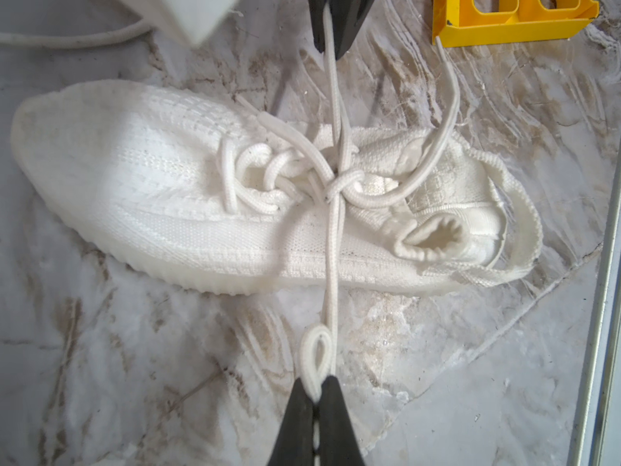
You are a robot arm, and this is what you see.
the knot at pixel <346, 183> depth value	10.0 cm
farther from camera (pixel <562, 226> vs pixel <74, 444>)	pixel <562, 226>
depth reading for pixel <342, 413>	7.3 cm
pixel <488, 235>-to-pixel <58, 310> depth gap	2.5 cm
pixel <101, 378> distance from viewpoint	13.5 cm
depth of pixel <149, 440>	13.6 cm
